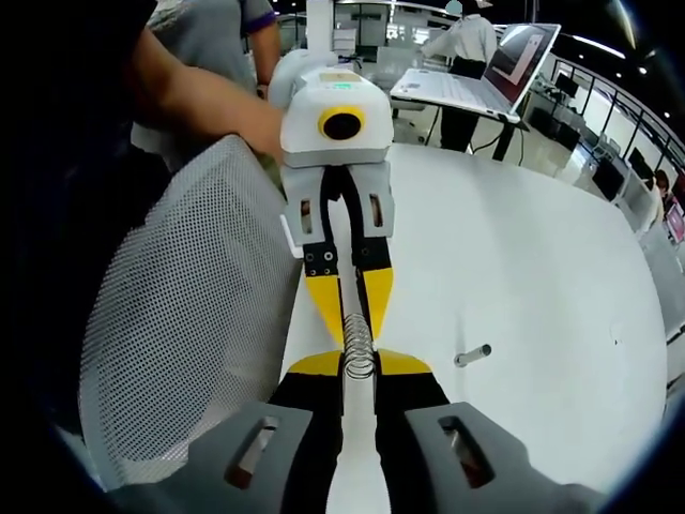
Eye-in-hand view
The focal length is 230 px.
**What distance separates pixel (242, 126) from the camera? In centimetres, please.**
19.6 centimeters

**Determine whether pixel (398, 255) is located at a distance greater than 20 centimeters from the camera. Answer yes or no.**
yes

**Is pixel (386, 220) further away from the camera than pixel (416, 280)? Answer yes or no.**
no

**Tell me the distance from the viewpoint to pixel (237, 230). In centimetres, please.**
22.8 centimeters

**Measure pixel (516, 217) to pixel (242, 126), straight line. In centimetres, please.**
46.4 centimeters

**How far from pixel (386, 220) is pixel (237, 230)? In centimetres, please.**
16.8 centimeters

